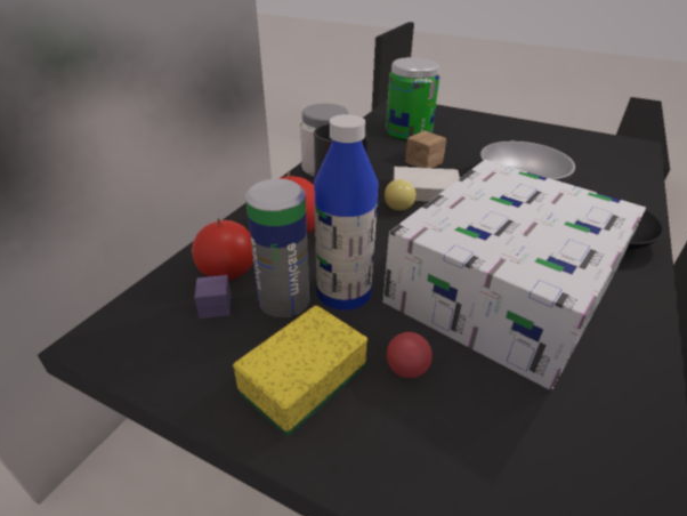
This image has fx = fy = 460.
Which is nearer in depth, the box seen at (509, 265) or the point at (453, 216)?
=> The box seen at (509, 265).
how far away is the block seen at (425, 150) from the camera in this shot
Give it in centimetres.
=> The block seen at (425, 150) sits about 72.5 cm away.
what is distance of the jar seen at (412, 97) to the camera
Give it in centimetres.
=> I'd estimate 78.8 cm.
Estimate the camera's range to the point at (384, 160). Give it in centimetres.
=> That's 77.3 cm.
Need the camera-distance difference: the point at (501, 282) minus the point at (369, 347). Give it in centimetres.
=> Something like -5.8 cm.
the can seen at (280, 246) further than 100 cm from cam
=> no
